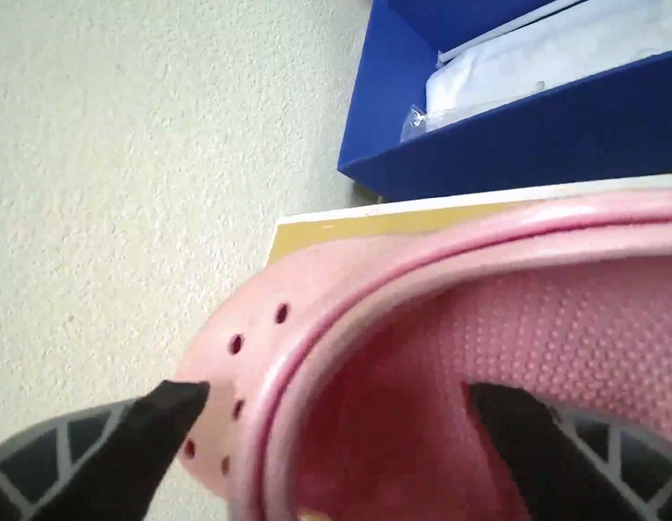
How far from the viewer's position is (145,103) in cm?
27.2

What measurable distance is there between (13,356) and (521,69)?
1.233 ft

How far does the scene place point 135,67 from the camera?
0.874ft

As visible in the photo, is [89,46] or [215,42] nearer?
[89,46]

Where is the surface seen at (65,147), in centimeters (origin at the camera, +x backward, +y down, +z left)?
(-24.1, -6.6, 15.5)

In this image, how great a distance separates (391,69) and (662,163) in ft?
0.66

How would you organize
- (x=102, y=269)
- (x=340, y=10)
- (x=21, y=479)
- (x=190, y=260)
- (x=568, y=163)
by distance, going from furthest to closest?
(x=340, y=10)
(x=190, y=260)
(x=102, y=269)
(x=568, y=163)
(x=21, y=479)

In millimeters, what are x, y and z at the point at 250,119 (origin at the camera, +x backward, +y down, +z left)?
(-324, -105, 63)

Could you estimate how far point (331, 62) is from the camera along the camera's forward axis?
374mm

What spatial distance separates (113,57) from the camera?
258 mm

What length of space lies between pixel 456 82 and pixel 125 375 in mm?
324

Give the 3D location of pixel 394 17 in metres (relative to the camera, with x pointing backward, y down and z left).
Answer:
(-0.338, -0.192, -0.046)

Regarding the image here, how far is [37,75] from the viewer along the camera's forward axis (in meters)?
0.23

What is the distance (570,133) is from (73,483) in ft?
0.76

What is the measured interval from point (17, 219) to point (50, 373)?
89mm

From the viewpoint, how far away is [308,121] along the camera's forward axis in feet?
1.18

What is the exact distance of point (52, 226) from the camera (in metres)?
0.24

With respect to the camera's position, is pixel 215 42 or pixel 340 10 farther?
pixel 340 10

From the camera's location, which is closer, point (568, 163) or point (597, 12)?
point (568, 163)

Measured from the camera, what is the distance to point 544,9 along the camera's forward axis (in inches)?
11.90

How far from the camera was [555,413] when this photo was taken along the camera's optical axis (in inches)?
3.35

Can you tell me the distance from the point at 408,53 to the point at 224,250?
21.3cm

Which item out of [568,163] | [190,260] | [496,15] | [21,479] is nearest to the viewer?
[21,479]
